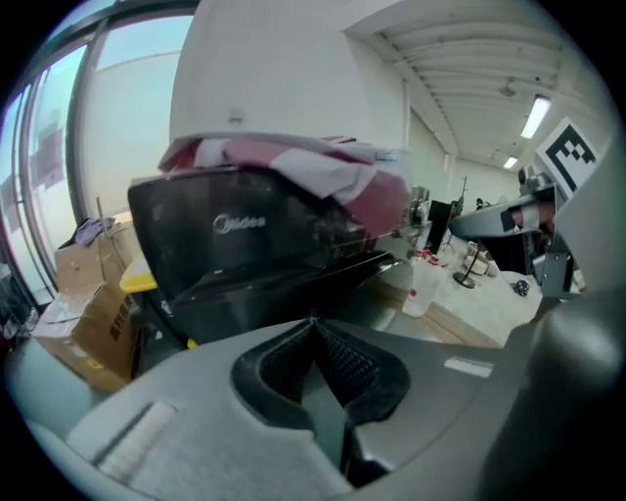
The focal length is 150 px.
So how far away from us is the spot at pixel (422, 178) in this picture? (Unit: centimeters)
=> 251.2 centimeters.
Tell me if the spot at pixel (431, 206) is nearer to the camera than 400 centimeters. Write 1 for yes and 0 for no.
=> 1
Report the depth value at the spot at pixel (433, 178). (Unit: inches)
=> 114.6 inches.
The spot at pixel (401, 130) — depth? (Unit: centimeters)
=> 138.3 centimeters.
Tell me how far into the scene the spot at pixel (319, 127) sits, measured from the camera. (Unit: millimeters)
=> 899 millimeters.
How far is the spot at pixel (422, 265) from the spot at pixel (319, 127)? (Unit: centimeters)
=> 125.4 centimeters.
